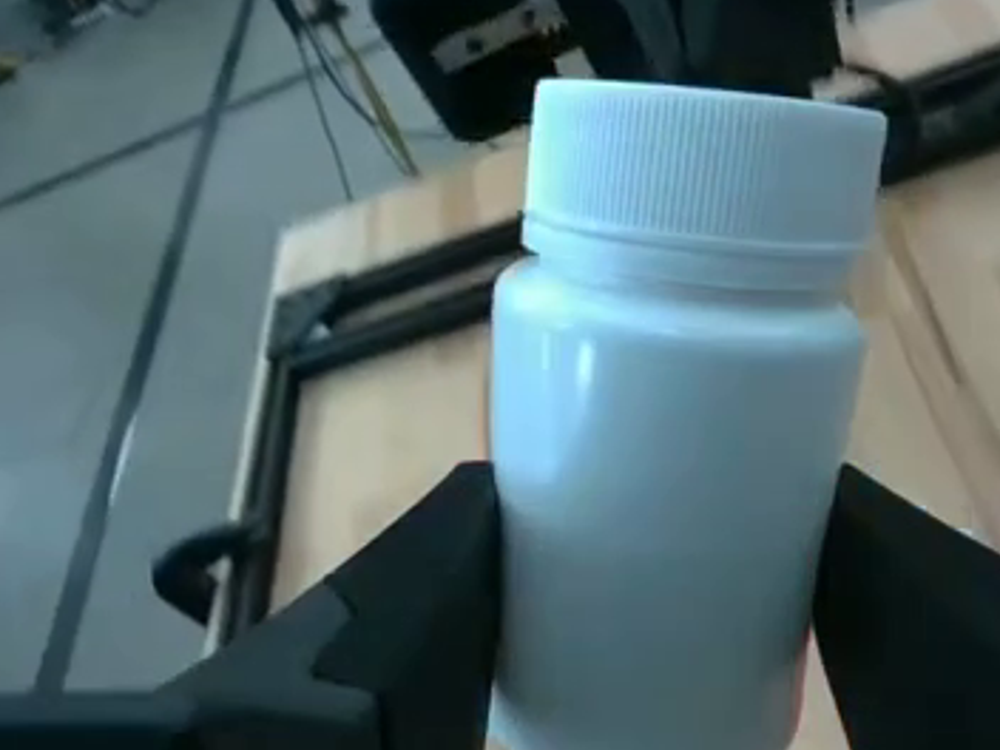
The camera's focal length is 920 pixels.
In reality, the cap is 16 mm wide.
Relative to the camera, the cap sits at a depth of 78 mm.
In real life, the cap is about 32 mm long.
